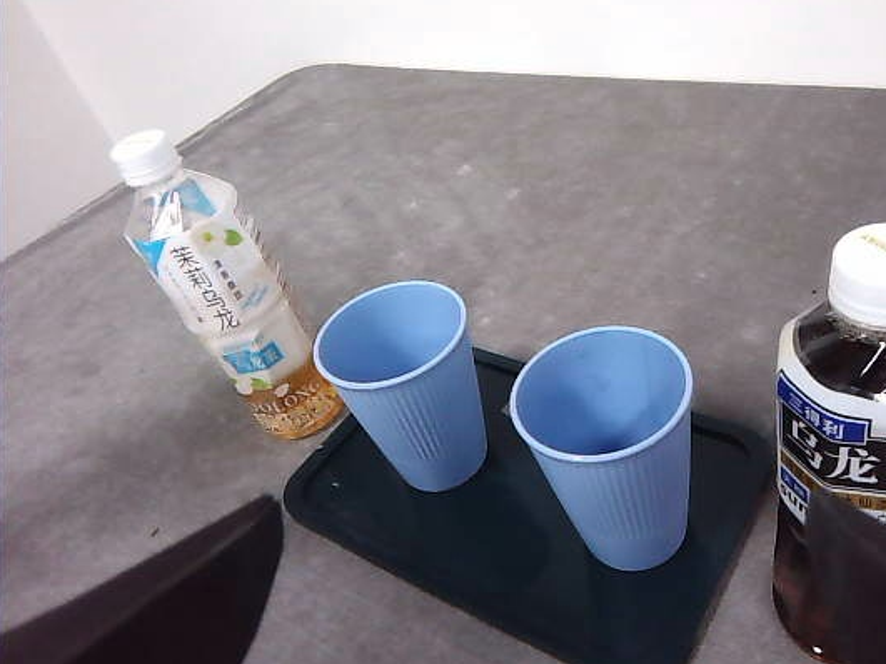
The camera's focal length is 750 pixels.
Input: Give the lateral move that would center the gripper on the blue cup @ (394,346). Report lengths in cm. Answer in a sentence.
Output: I need to move sideways to line up with the blue cup @ (394,346), and the move is 8.8 centimeters to the left.
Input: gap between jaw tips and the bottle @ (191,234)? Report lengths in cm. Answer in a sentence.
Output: The separation between the fingertips and the bottle @ (191,234) measures 34.6 centimeters.
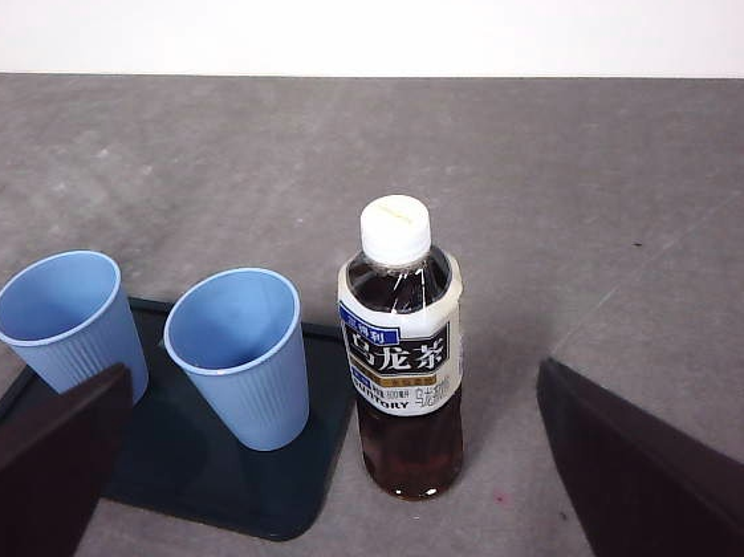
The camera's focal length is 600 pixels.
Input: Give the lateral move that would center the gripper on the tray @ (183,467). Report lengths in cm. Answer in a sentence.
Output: I need to move sideways to line up with the tray @ (183,467), and the move is 10.3 centimeters to the left.
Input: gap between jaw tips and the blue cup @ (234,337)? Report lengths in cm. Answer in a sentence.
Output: The separation between the fingertips and the blue cup @ (234,337) measures 30.0 centimeters.
